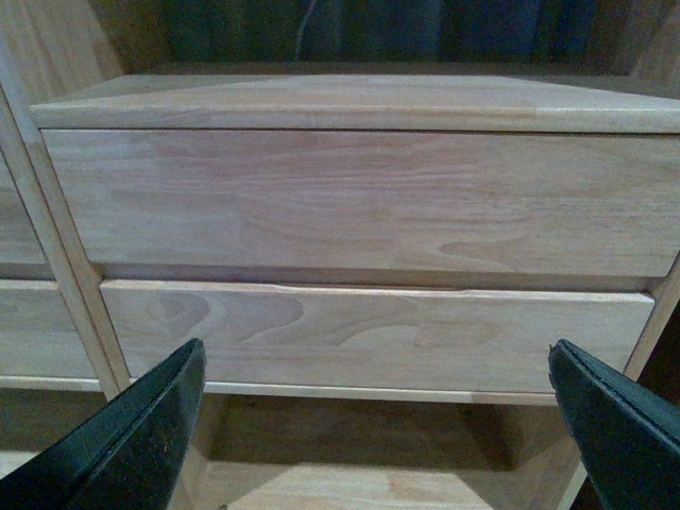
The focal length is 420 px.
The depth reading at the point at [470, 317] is 42.8cm.
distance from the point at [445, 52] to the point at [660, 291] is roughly 46.6cm
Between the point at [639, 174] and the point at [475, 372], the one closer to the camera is the point at [639, 174].
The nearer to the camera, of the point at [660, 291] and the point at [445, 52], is the point at [660, 291].
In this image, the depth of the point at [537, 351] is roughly 44.8cm.
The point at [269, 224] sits 38.3cm from the camera.
